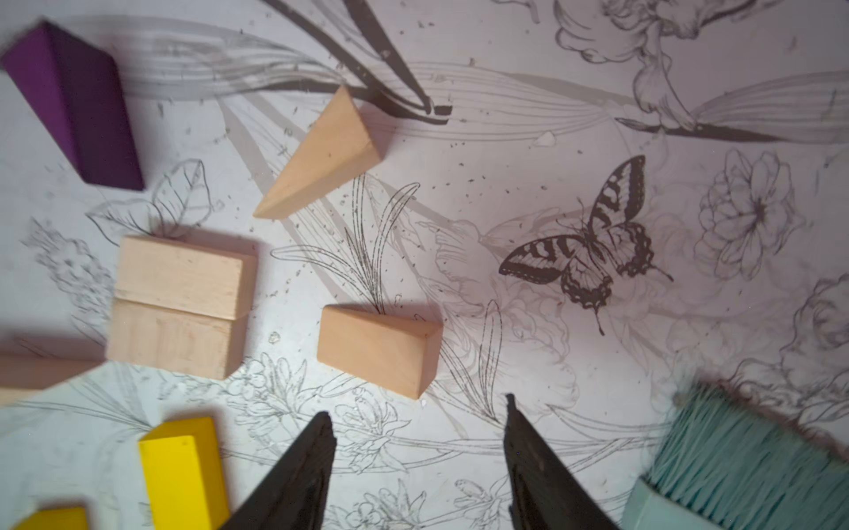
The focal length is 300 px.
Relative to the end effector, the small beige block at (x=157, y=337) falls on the left.
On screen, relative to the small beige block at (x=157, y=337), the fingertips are lower.
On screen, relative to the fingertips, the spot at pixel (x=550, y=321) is higher.
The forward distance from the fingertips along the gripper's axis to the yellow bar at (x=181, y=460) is 3 cm.
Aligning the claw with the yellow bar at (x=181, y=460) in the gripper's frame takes 12 cm to the left and 7 cm down.
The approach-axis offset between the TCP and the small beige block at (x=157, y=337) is 5 cm.
